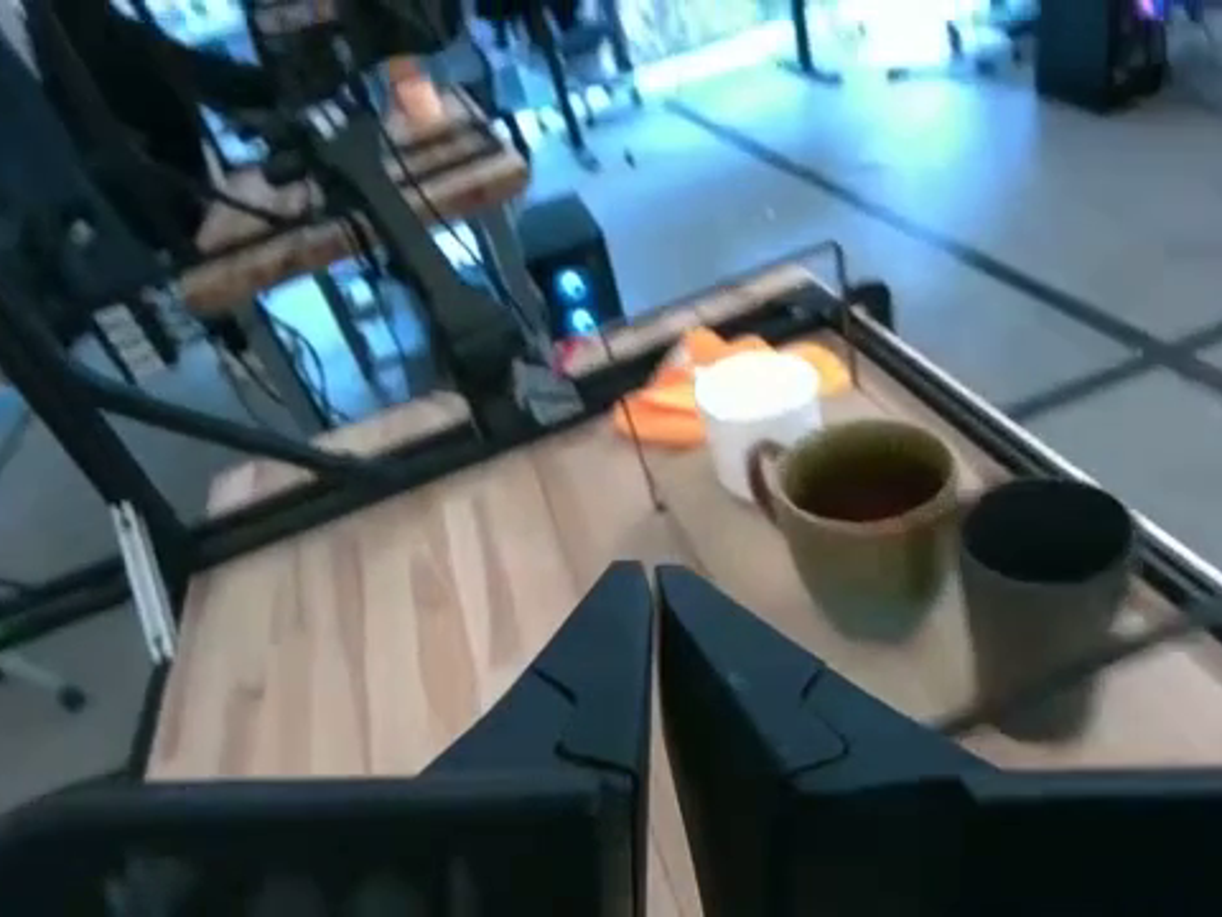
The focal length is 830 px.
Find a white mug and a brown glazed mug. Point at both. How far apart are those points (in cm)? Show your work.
White mug: pixel (754, 385), depth ≈ 60.6 cm
Brown glazed mug: pixel (856, 495), depth ≈ 52.1 cm
Gap in the image plane ≈ 9.0 cm
Depth gap = 60.6 - 52.1 = 8.5 cm
Total distance = √(gap in the image plane² + depth gap²) = √(9.0² + 8.5²) = 12.4 cm
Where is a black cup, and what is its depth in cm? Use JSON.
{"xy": [1047, 533], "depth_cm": 40.2}
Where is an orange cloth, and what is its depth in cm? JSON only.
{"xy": [658, 416], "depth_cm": 81.5}
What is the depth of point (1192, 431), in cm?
178.2
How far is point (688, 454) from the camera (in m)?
0.714
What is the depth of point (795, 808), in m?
0.060
